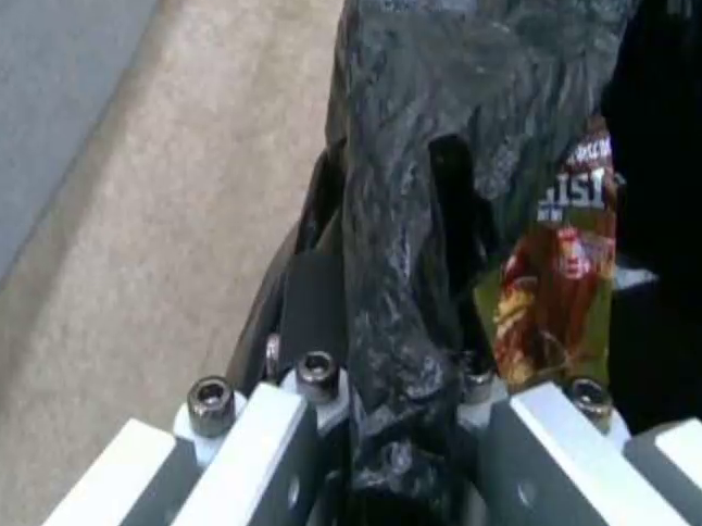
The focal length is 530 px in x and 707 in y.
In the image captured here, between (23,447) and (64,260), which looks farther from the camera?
(64,260)

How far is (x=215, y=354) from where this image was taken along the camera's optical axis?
42.9 cm

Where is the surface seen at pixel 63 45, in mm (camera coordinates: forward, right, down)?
(400, -228, -129)

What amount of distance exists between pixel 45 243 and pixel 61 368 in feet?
0.295

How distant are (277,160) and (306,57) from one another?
96mm

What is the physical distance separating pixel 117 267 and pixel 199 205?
0.080m

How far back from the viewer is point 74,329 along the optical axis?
0.427 m

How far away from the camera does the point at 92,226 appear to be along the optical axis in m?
0.456

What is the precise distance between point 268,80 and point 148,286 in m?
0.191

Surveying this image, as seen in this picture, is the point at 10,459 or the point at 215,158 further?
the point at 215,158

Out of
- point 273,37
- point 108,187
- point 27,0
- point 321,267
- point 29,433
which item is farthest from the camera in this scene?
point 273,37

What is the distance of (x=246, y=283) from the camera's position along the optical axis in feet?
1.474

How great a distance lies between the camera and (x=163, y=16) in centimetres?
53.3

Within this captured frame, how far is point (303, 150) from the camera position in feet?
1.624

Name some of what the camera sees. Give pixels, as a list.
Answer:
- yellow-gold snack wrapper [554, 285]
- black bag [466, 55]

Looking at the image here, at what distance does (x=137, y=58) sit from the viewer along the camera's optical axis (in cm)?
51.4

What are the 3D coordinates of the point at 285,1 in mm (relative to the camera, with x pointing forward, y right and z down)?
(551, -71, -208)

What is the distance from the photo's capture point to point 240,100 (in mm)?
507
